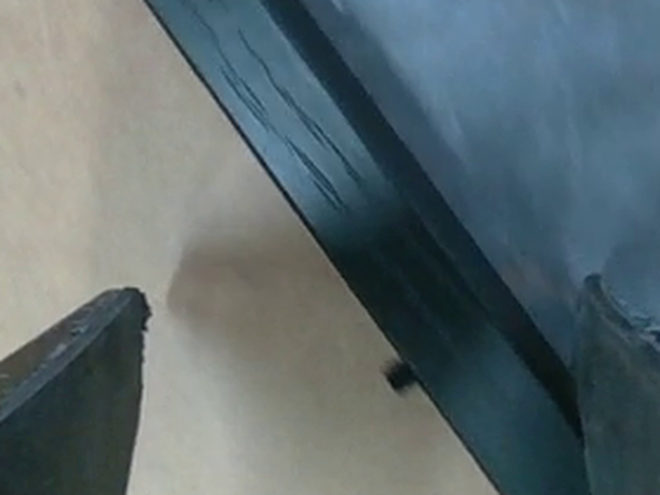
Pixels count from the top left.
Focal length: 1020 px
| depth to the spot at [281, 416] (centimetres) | 16.7 |
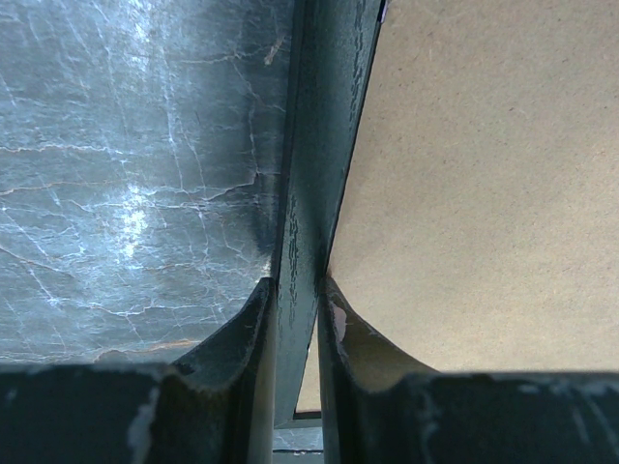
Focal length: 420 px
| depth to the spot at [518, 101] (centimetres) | 10.8 |
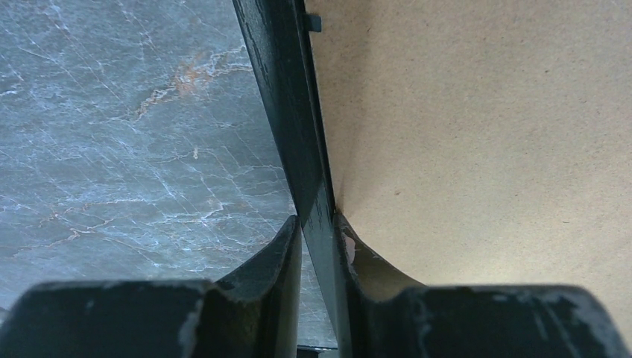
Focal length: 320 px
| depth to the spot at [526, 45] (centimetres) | 9.3 |
